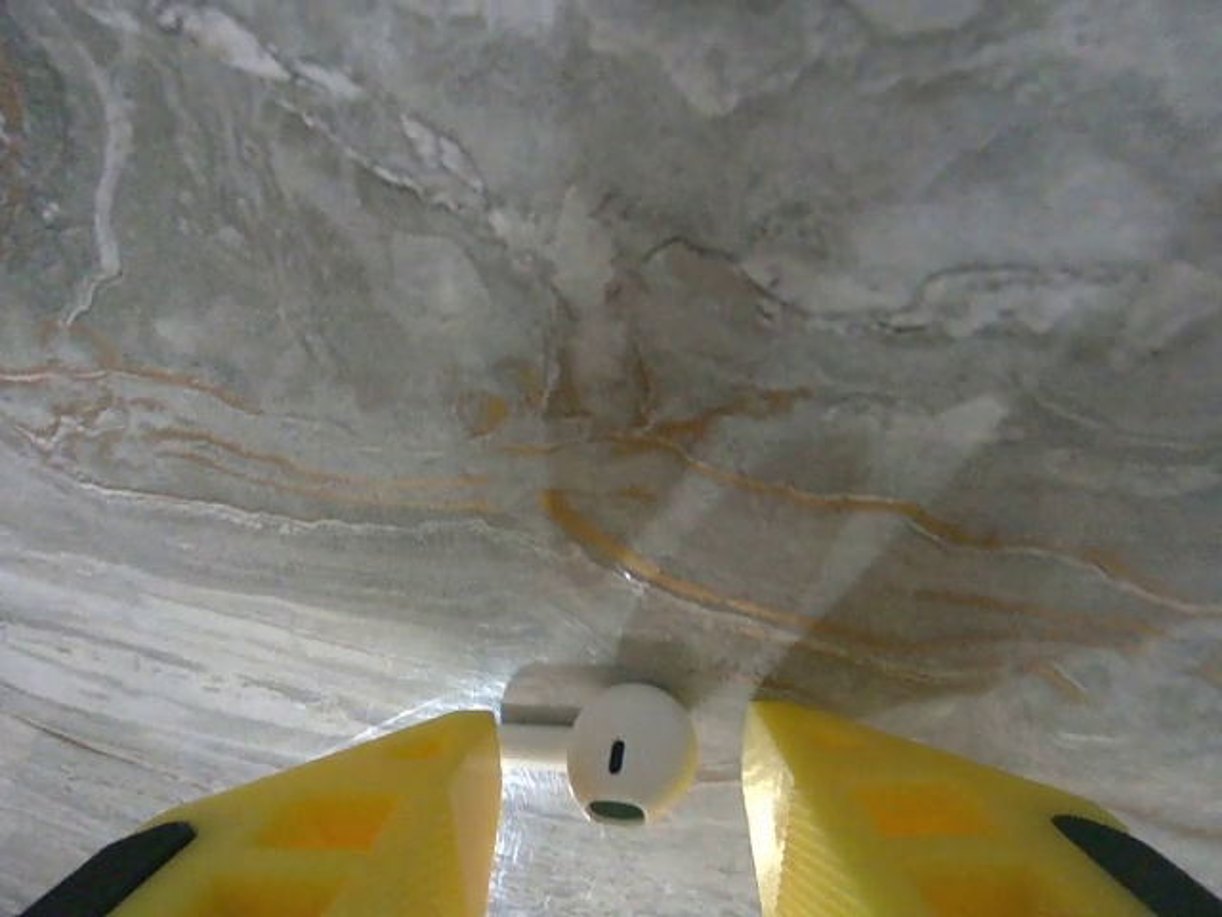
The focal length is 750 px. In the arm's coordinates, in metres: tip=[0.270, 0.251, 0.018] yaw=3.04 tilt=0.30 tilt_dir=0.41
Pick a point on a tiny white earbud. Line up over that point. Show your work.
Tiny white earbud: at (634, 734)
Spot straight below the gripper: (621, 741)
Gap right in the image ≈ 0.003 m
Gap up in the image ≈ 0.004 m
Image right, in the arm's axes = (cos(yaw), sin(yaw)) = (cos(3.04), sin(3.04)) = (-0.995, 0.101)
Image up, in the arm's axes = (-sin(yaw), cos(yaw)) = (-0.101, -0.995)
Move = gap right * image right + gap up * image up = 0.003 * (-0.995, 0.101) + 0.004 * (-0.101, -0.995) = (-0.003, -0.004) m
Goal = tip + move = (0.270, 0.251) + (-0.003, -0.004) = (0.267, 0.247) m
Length of the move = sqrt((-0.003)^2 + (-0.004)^2) = 0.005 m
Lined up to begin with (within 0.02 m)? 0.005 < 0.02, so yes
